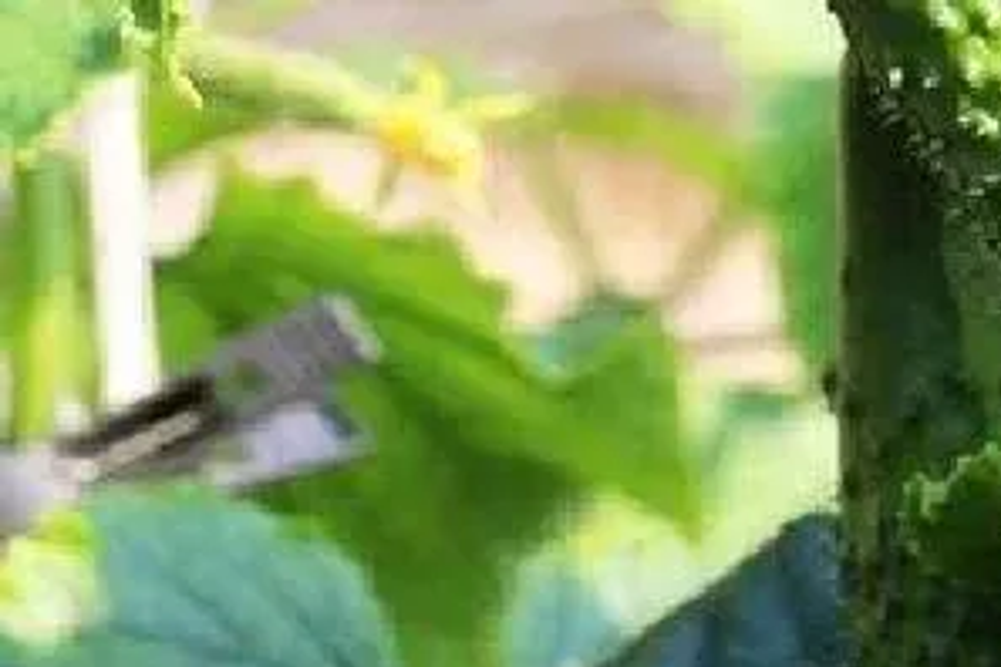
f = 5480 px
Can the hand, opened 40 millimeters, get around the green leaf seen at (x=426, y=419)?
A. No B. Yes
A
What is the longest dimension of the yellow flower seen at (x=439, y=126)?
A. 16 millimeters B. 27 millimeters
B
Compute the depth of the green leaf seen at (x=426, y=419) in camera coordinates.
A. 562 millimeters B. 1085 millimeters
B
